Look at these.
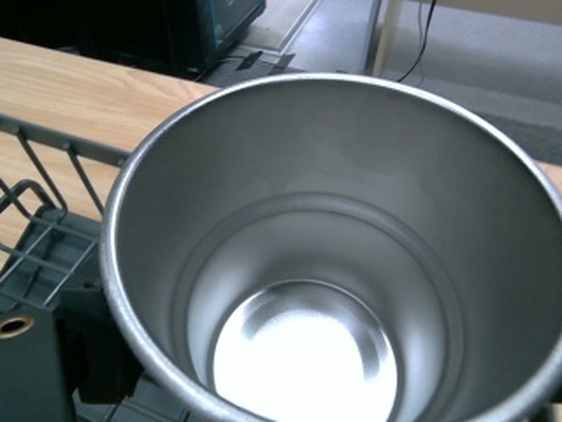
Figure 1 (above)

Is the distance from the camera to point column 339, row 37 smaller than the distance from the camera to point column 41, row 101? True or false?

false

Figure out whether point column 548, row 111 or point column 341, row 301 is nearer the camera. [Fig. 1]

point column 341, row 301

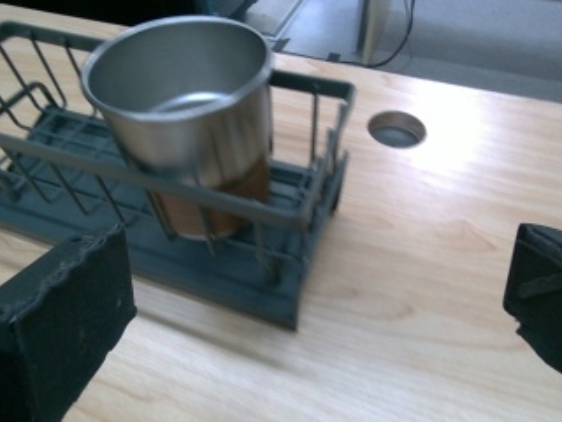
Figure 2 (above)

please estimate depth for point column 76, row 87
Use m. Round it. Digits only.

0.4

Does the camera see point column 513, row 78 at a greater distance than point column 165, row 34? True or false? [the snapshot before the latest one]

true

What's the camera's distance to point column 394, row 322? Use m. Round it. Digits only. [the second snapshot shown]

0.2

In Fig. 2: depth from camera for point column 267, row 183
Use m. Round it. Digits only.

0.2

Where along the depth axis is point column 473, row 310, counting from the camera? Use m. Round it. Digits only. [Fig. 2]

0.2

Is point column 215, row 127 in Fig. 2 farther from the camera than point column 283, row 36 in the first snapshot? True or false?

false

